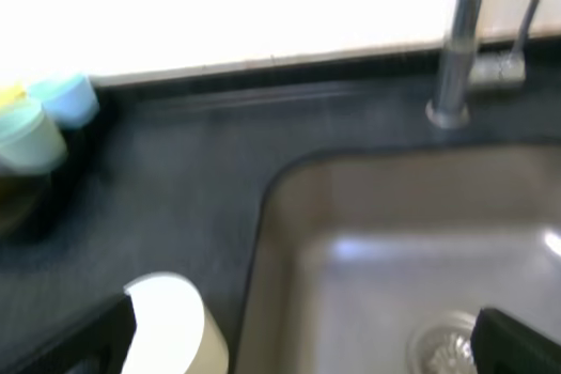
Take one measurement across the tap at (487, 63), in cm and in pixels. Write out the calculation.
Physical size: about 9.0 cm
Edge pixels: (442, 50), (524, 74)
Size in the image = sqrt((524 - 442)^2 + (74 - 50)^2) = 85 px
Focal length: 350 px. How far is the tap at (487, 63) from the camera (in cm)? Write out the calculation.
Depth = focal length * physical size / size in the image = 350 * 9.0 / 85 = 37.1 cm
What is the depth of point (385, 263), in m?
0.500
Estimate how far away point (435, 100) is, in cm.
41.2
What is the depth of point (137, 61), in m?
0.497
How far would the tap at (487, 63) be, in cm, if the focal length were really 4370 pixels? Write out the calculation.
Depth = focal length * physical size / size in the image = 4370 * 9.0 / 85 = 462.7 cm
